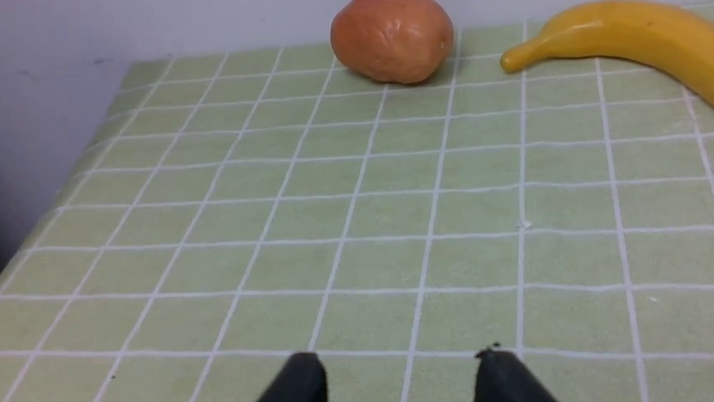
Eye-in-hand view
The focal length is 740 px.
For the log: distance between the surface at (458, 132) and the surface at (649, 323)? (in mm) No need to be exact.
175 mm
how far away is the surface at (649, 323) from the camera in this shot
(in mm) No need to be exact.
296 mm
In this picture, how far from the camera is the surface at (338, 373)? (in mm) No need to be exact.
308 mm
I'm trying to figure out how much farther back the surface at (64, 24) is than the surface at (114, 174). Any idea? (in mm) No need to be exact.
106 mm
